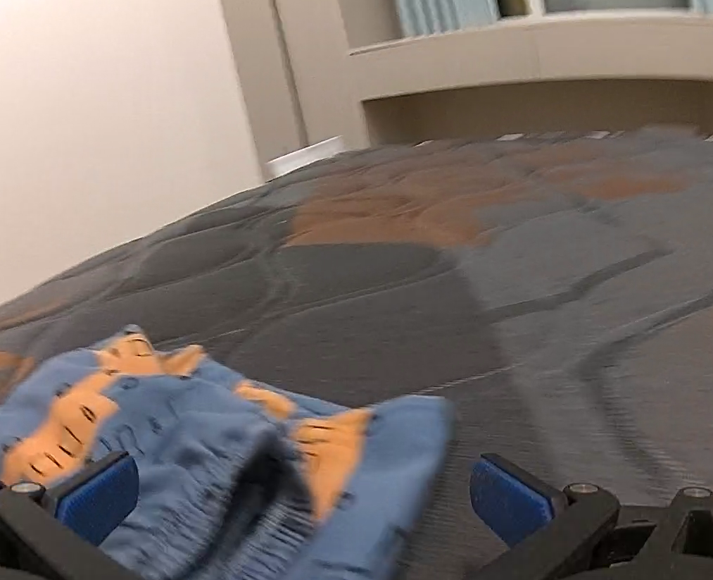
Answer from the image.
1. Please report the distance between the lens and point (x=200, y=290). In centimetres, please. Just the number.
52.8
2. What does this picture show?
It shows a gripper with blue-padded fingers open near a piece of blue and orange printed clothing on a dark quilted bed cover.
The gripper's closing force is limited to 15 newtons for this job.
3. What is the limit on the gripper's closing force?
The closing force is limited to 15 newtons.
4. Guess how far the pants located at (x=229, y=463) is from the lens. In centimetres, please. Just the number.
16.6
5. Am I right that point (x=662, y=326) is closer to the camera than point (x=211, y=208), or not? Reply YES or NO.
YES
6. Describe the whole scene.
A blue garment with orange cartoon animals and a gathered elastic edge lies on a quilted surface patterned in grey, black and brown. Two gripper fingers with blue pads reach in from the bottom corners. Behind the surface are a pale wall and a beige built-in unit with an open recess.
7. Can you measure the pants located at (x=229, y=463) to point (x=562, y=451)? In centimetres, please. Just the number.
14.4
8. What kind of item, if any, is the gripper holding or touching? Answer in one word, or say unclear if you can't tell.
Unclear
